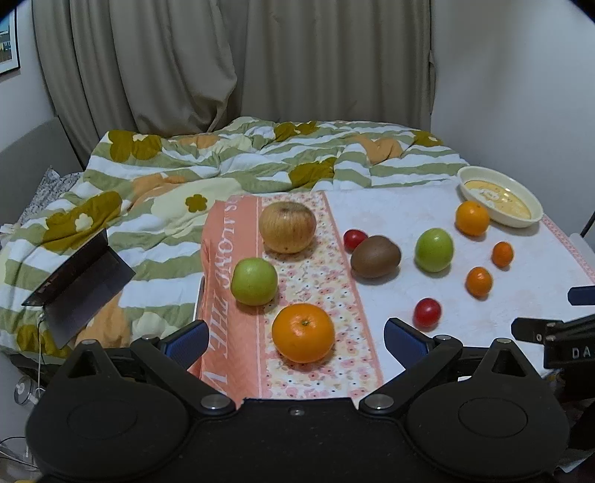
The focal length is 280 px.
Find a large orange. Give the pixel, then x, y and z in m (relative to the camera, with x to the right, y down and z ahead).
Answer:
(303,333), at (0.004, 0.064, 0.237)

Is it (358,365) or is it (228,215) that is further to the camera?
(228,215)

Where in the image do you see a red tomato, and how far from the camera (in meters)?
(355, 240), 0.352 meters

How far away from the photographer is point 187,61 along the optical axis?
99.3 centimetres

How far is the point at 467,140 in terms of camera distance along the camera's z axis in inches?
43.33

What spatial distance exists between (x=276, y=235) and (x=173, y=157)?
0.825 metres

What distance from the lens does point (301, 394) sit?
233 mm

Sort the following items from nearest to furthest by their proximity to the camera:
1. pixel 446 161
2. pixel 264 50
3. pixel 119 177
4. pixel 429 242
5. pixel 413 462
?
1. pixel 413 462
2. pixel 429 242
3. pixel 119 177
4. pixel 446 161
5. pixel 264 50

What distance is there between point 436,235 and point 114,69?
1.576 meters

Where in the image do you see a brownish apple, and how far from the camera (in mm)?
(287, 227), 325 mm

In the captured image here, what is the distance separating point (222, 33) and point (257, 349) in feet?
4.435

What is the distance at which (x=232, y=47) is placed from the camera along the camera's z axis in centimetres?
105.3

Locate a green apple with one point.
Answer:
[254,281]

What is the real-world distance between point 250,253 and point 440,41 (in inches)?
61.00

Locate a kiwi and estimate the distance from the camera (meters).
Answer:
(376,256), 0.311 meters

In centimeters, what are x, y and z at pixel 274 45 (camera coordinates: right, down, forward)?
(-12.3, -109.9, 111.5)

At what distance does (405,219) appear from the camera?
0.415 metres

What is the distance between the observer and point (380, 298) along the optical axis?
30.8cm

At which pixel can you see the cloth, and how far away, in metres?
(391,208), 0.436 metres

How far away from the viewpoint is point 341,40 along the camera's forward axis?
1114mm

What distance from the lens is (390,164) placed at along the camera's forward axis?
3.180 ft

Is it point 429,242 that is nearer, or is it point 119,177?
point 429,242

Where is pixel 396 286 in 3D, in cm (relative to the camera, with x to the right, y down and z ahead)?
(11.7, 3.3, 31.9)
